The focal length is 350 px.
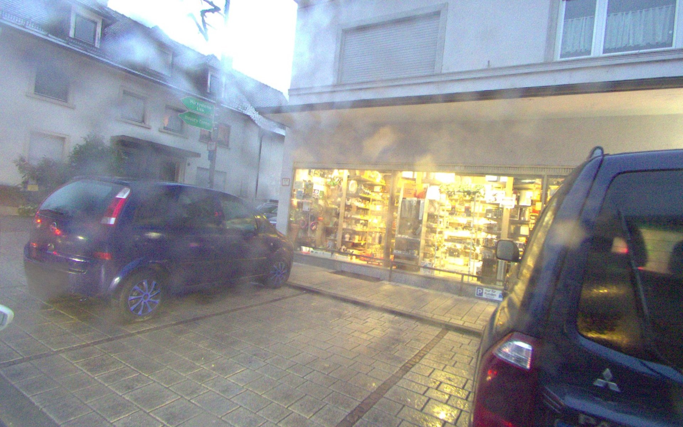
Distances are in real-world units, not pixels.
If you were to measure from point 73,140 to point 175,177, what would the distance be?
472cm

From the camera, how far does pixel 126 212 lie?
381 cm

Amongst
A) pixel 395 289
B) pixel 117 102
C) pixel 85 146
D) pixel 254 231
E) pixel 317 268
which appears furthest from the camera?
pixel 117 102

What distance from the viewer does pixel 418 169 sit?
25.4 ft

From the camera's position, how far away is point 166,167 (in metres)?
18.3

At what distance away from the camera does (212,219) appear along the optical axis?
496 cm

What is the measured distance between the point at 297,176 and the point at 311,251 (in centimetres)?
200

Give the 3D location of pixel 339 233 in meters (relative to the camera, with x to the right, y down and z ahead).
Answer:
(-0.08, 0.27, 9.25)

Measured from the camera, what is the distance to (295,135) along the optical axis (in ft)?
31.0

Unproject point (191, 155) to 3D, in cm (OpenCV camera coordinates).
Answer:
(-775, -332, 1792)

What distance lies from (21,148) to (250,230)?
1387 centimetres

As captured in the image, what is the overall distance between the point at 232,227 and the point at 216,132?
3167 millimetres

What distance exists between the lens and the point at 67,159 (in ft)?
48.3

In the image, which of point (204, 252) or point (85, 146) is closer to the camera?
point (204, 252)

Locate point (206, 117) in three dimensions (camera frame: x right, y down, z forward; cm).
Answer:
(-285, -211, 729)

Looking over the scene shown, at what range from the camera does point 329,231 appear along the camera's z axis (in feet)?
35.8

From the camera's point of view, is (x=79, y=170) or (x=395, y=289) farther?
(x=79, y=170)

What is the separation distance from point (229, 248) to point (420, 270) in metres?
4.54

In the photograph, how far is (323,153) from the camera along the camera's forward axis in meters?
9.02

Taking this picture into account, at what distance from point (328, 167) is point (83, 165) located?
10.8 metres

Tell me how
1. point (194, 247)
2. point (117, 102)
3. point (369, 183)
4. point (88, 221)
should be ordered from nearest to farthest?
point (88, 221), point (194, 247), point (369, 183), point (117, 102)

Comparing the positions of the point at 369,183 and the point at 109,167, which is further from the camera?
the point at 109,167

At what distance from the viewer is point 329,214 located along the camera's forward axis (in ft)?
36.8
